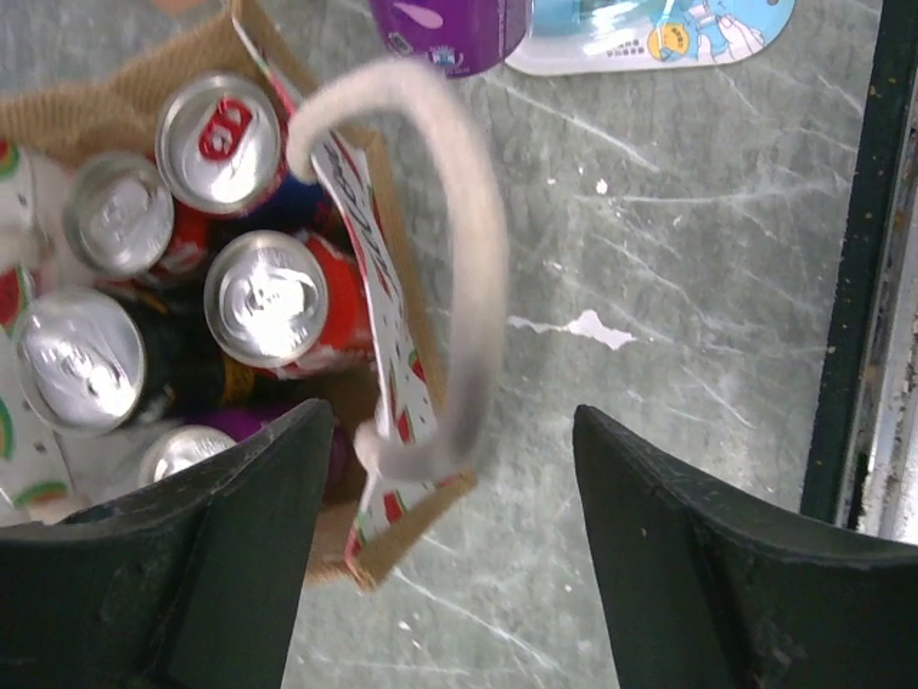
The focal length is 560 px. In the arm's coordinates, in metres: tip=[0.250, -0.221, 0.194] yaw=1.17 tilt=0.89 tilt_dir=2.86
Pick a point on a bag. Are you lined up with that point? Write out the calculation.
Bag: pixel (39, 122)
Spot straight below the gripper: (462, 419)
Gap right in the image ≈ -0.172 m
Gap up in the image ≈ 0.107 m
Image right, in the arm's axes = (cos(yaw), sin(yaw)) = (cos(1.17), sin(1.17)) = (0.390, 0.921)
Image up, in the arm's axes = (-sin(yaw), cos(yaw)) = (-0.921, 0.390)
Move = gap right * image right + gap up * image up = -0.172 * (0.390, 0.921) + 0.107 * (-0.921, 0.390) = (-0.166, -0.117) m
Target = tip + move = (0.250, -0.221) + (-0.166, -0.117) = (0.084, -0.338) m
Distance to move = sqrt((-0.166)^2 + (-0.117)^2) = 0.203 m
Lined up (within 0.02 m)? 0.203 >= 0.02, so no
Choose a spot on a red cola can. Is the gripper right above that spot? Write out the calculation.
Red cola can: pixel (284, 297)
Spot straight below the gripper: (462, 419)
Gap right in the image ≈ -0.082 m
Gap up in the image ≈ 0.040 m
Image right, in the arm's axes = (cos(yaw), sin(yaw)) = (cos(1.17), sin(1.17)) = (0.390, 0.921)
Image up, in the arm's axes = (-sin(yaw), cos(yaw)) = (-0.921, 0.390)
Move = gap right * image right + gap up * image up = -0.082 * (0.390, 0.921) + 0.040 * (-0.921, 0.390) = (-0.069, -0.060) m
Target = tip + move = (0.250, -0.221) + (-0.069, -0.060) = (0.181, -0.281) m
Distance to move = sqrt((-0.069)^2 + (-0.060)^2) = 0.091 m
Lined up (within 0.02 m)? 0.091 >= 0.02, so no
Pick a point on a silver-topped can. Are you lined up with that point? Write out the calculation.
Silver-topped can: pixel (187, 445)
Spot straight below the gripper: (462, 419)
Gap right in the image ≈ -0.126 m
Gap up in the image ≈ -0.021 m
Image right, in the arm's axes = (cos(yaw), sin(yaw)) = (cos(1.17), sin(1.17)) = (0.390, 0.921)
Image up, in the arm's axes = (-sin(yaw), cos(yaw)) = (-0.921, 0.390)
Move = gap right * image right + gap up * image up = -0.126 * (0.390, 0.921) + (-0.021) * (-0.921, 0.390) = (-0.030, -0.124) m
Target = tip + move = (0.250, -0.221) + (-0.030, -0.124) = (0.220, -0.345) m
Distance to move = sqrt((-0.030)^2 + (-0.124)^2) = 0.128 m
Lined up (within 0.02 m)? 0.128 >= 0.02, so no
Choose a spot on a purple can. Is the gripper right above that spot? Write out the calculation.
Purple can: pixel (466, 36)
Spot straight below the gripper: (462, 419)
Gap right in the image ≈ -0.007 m
Gap up in the image ≈ 0.134 m
Image right, in the arm's axes = (cos(yaw), sin(yaw)) = (cos(1.17), sin(1.17)) = (0.390, 0.921)
Image up, in the arm's axes = (-sin(yaw), cos(yaw)) = (-0.921, 0.390)
Move = gap right * image right + gap up * image up = -0.007 * (0.390, 0.921) + 0.134 * (-0.921, 0.390) = (-0.126, 0.046) m
Target = tip + move = (0.250, -0.221) + (-0.126, 0.046) = (0.124, -0.175) m
Distance to move = sqrt((-0.126)^2 + 0.046^2) = 0.134 m
Lined up (within 0.02 m)? 0.134 >= 0.02, so no
